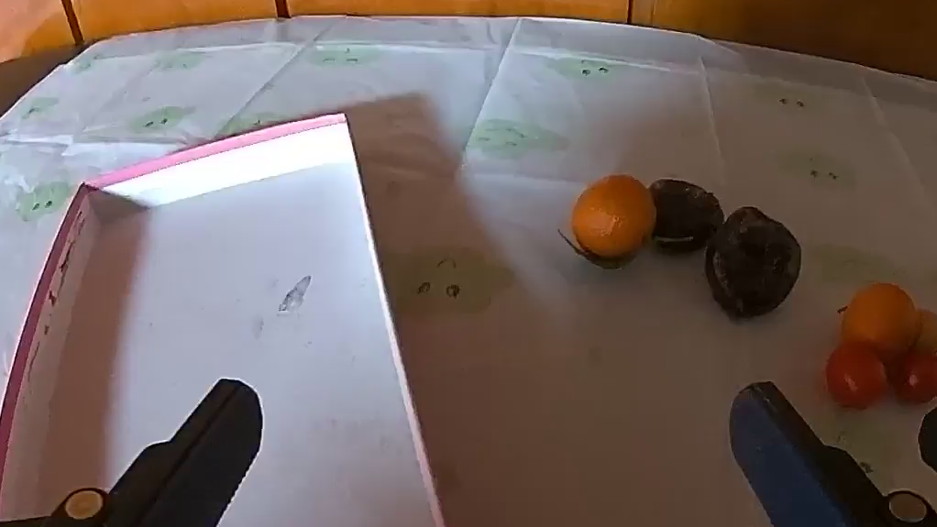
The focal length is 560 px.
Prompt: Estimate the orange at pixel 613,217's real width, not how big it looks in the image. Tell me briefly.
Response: Around 4.0 centimetres, I'd say.

